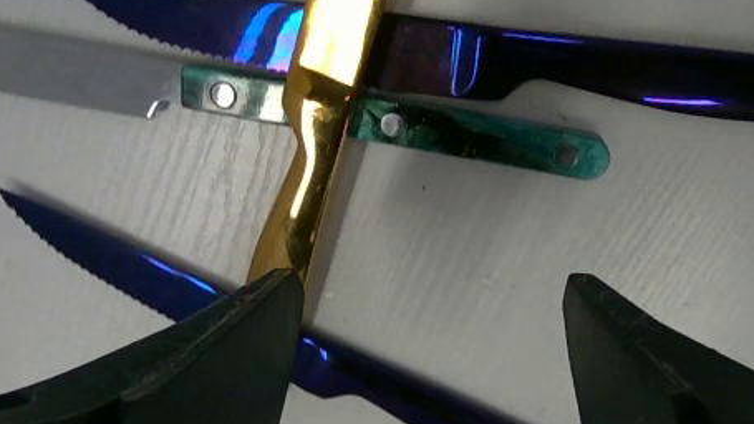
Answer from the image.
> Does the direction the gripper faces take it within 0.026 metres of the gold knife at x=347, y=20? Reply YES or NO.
NO.
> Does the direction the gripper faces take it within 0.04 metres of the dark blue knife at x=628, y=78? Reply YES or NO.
NO.
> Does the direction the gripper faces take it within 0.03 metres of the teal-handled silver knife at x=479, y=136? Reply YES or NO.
YES.
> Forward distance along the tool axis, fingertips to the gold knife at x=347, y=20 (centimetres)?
Roughly 5.4 centimetres.
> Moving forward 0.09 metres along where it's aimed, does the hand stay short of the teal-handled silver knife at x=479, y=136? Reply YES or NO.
NO.
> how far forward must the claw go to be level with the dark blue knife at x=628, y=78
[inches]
Roughly 1.9 inches.
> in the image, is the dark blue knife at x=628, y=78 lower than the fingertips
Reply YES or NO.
NO.
